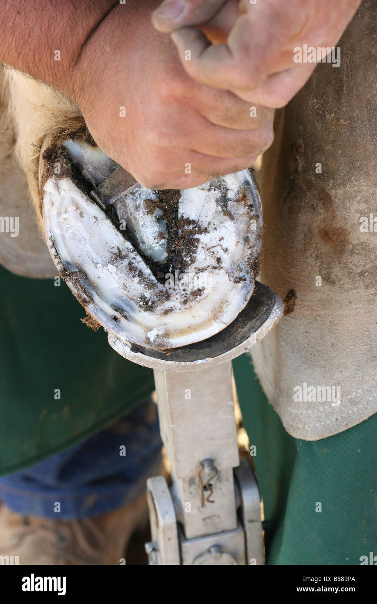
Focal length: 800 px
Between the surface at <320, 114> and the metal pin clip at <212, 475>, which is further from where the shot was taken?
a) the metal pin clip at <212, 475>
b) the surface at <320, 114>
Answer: a
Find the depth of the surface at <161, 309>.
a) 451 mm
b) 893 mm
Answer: a
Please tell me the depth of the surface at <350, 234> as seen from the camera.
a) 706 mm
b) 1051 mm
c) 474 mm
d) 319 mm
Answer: c
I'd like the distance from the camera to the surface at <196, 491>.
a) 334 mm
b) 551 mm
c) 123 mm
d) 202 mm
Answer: b
